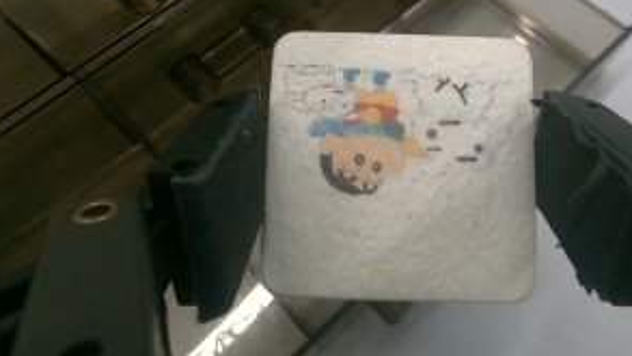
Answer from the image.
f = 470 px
Q1. I need the width of the small square card. Give it in mm. Roughly is fine.
A1. 60

